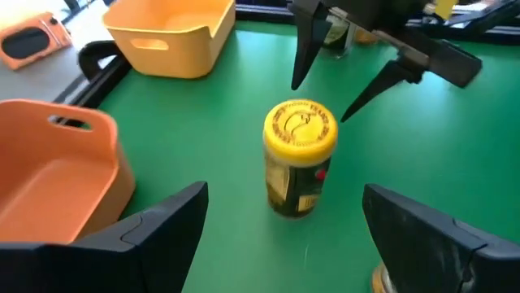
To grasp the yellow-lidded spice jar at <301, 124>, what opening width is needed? I'd estimate 1.8 inches.
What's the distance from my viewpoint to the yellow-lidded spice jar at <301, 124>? Close to 7.1 inches.
